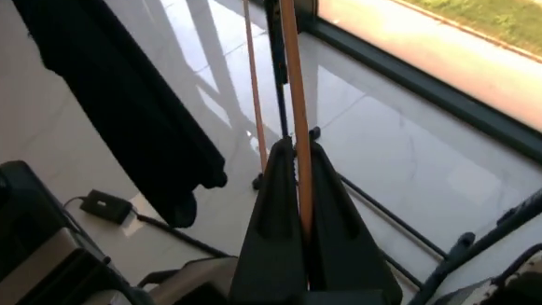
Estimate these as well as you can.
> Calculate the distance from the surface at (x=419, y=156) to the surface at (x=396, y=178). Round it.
0.11 m
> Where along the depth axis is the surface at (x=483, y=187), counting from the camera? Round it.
0.90 m
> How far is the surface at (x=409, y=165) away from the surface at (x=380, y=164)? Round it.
0.09 m
